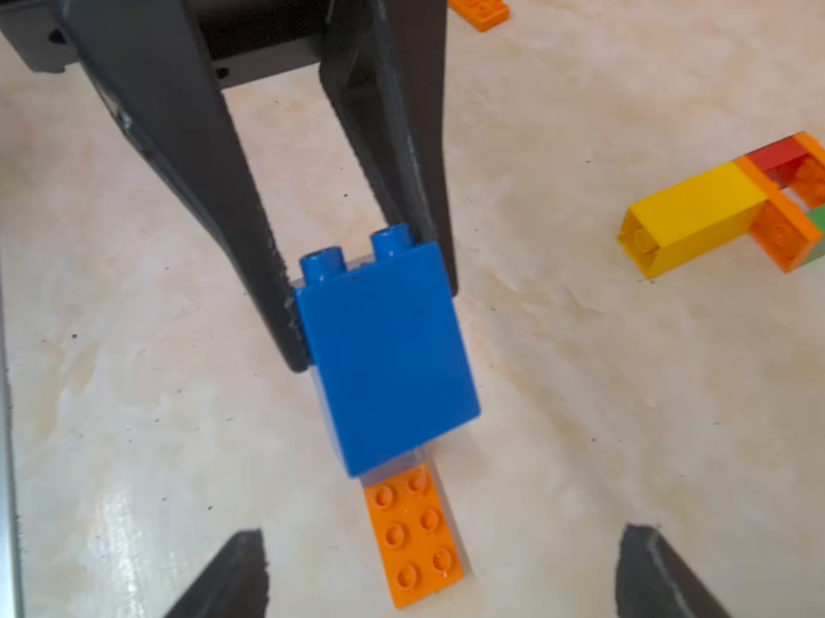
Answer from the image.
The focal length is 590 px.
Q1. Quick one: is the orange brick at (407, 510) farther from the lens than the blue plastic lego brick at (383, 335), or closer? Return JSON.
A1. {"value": "farther"}

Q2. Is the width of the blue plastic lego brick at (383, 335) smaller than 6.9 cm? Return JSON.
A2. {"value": true}

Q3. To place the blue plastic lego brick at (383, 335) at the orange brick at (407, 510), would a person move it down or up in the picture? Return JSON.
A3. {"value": "down"}

